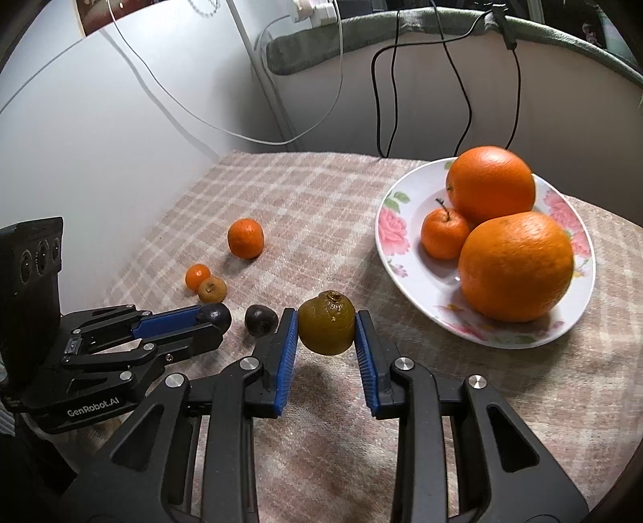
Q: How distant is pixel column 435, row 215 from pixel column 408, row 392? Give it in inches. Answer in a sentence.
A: It comes to 5.0 inches.
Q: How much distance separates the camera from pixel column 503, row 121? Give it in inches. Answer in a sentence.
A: It's about 10.3 inches away.
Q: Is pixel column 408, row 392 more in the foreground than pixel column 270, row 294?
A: Yes.
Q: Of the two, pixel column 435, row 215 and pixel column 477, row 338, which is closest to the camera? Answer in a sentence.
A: Pixel column 477, row 338 sits closer.
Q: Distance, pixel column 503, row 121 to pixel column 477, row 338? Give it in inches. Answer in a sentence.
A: It comes to 13.9 inches.
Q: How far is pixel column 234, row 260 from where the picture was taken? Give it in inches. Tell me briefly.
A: Around 9.5 inches.
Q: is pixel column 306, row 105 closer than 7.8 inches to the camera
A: No.
